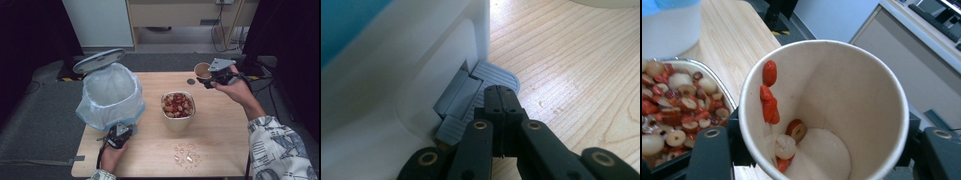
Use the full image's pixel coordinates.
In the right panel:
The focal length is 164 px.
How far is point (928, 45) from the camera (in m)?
1.039
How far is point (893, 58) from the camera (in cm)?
123.1
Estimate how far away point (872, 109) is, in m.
0.093
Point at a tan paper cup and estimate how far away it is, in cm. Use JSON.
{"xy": [852, 85], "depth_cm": 10.9}
